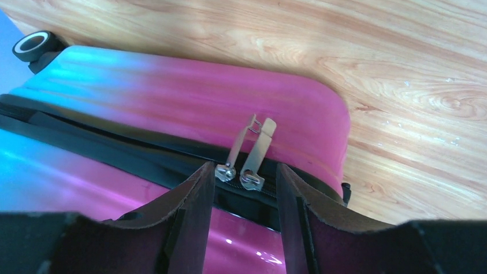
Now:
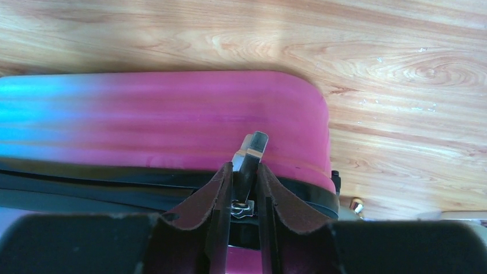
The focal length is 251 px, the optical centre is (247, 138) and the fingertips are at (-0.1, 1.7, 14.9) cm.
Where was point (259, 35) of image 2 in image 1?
[298, 43]
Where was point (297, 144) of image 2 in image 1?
[314, 143]
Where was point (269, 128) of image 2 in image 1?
[291, 123]
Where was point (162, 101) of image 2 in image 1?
[201, 85]
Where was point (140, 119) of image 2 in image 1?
[179, 97]
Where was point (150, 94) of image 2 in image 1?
[192, 78]
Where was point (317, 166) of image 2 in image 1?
[330, 168]
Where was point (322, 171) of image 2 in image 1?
[334, 175]
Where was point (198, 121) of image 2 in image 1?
[229, 107]
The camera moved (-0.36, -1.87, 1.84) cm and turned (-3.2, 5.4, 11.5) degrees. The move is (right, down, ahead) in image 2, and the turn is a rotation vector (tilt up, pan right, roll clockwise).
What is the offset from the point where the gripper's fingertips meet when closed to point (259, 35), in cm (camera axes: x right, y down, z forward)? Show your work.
Same point in image 1: (298, 43)
Lens distortion: small
With the camera's turn undone = (298, 43) rotated by (3.2, -5.4, -11.5) degrees = (253, 22)
Disparity in y = 22 − 35 = -13 px
Pixels from centre = 22 − 138 = -116 px
Depth = (focal length × move down − pixels from centre × move ahead) / disparity = (251 × (-1.87) − (-116) × 1.84) / (-13) = (-469.37 − (-213.44)) / (-13) = -255.93 / (-13) = 19.7 cm
Right of the camera = (x − centre x) × depth / focal length = (259 − 247) × 19.7 / 251 = 0.9 cm
Down from the camera = (y − centre y) × depth / focal length = (35 − 138) × 19.7 / 251 = -8.1 cm
From the fingertips = (right, down, depth) − fingertips = (0.9, -8.1, 19.7) − (-0.1, 1.7, 14.9) = (1.0, -9.8, 4.8) cm
Between the fingers? no
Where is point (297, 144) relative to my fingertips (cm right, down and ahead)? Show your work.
Same point in image 1: (314, 143)
Lens distortion: small
With the camera's turn undone = (314, 143) rotated by (3.2, -5.4, -11.5) degrees = (288, 118)
Disparity in y = 118 − 144 = -26 px
Pixels from centre = 118 − 138 = -20 px
Depth = (focal length × move down − pixels from centre × move ahead) / disparity = (251 × (-1.87) − (-20) × 1.84) / (-26) = (-469.37 − (-36.8)) / (-26) = -432.57 / (-26) = 16.6 cm
Right of the camera = (x − centre x) × depth / focal length = (297 − 247) × 16.6 / 251 = 3.3 cm
Down from the camera = (y − centre y) × depth / focal length = (144 − 138) × 16.6 / 251 = 0.4 cm
From the fingertips = (right, down, depth) − fingertips = (3.3, 0.4, 16.6) − (-0.1, 1.7, 14.9) = (3.4, -1.3, 1.7) cm
Between the fingers? no
